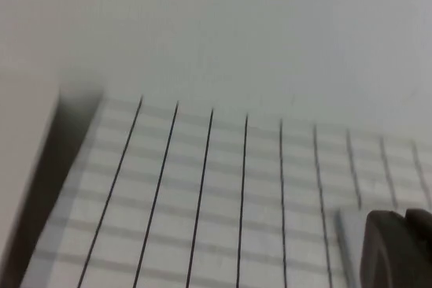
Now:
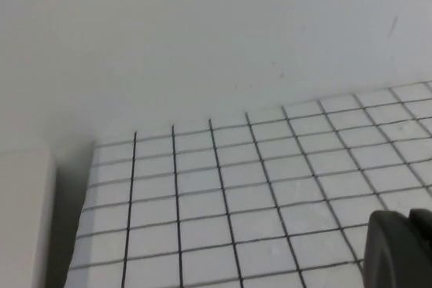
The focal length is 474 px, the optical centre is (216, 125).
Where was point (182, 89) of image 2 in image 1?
[198, 78]
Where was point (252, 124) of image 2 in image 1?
[249, 130]
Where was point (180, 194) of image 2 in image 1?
[164, 184]
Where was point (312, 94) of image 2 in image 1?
[311, 119]
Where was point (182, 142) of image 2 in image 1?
[181, 125]
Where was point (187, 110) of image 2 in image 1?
[196, 96]
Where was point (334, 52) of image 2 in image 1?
[346, 93]
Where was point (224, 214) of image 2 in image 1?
[196, 219]
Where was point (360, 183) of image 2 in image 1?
[319, 230]
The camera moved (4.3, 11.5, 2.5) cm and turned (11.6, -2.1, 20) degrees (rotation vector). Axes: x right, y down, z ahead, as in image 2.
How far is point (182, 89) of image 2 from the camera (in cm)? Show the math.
Same point in image 1: (198, 78)
Lens distortion: small
Without the rotation = (198, 78) rotated by (-11.6, 2.1, -20) degrees = (217, 178)
Disparity in y = 178 - 89 = 89 px
Pixels from centre = 178 - 125 = 53 px
Depth = (focal length * move down - pixels from centre * move ahead) / disparity = (474 * 11.5 - 53 * 2.5) / 89 = (5451 - 132.5) / 89 = 5318.5 / 89 = 59.8 cm
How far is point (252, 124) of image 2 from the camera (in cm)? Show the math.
Same point in image 1: (249, 130)
Lens distortion: small
Without the rotation = (249, 130) rotated by (-11.6, 2.1, -20) degrees = (284, 211)
Disparity in y = 211 - 124 = 87 px
Pixels from centre = 211 - 125 = 86 px
Depth = (focal length * move down - pixels from centre * move ahead) / disparity = (474 * 11.5 - 86 * 2.5) / 87 = (5451 - 215) / 87 = 5236 / 87 = 60.2 cm
